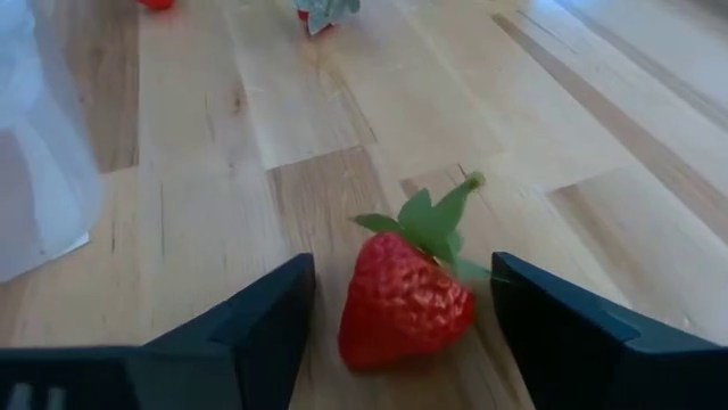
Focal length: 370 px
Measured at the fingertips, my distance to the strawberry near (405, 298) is 2.8 centimeters.
